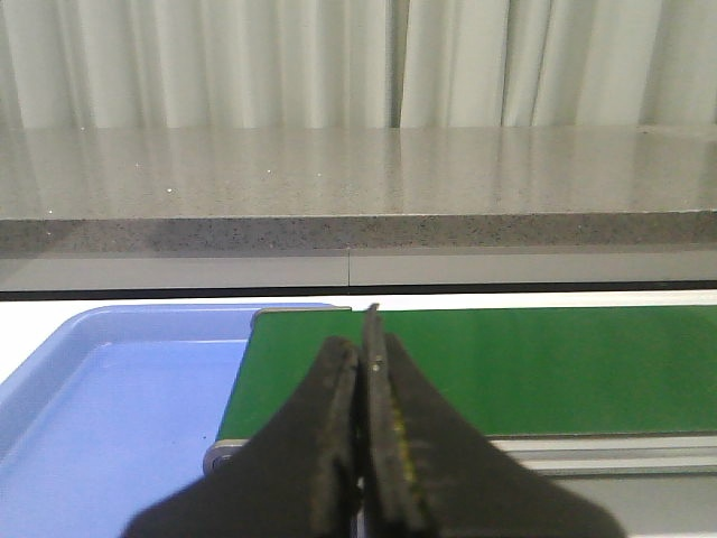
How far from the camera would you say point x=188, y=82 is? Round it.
Approx. 100 centimetres
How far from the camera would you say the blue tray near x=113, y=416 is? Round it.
Approx. 41 centimetres
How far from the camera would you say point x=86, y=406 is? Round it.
Approx. 42 centimetres
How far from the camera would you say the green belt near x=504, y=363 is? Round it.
Approx. 36 centimetres
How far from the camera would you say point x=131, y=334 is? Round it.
Approx. 50 centimetres
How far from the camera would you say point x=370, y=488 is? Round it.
Approx. 7 centimetres
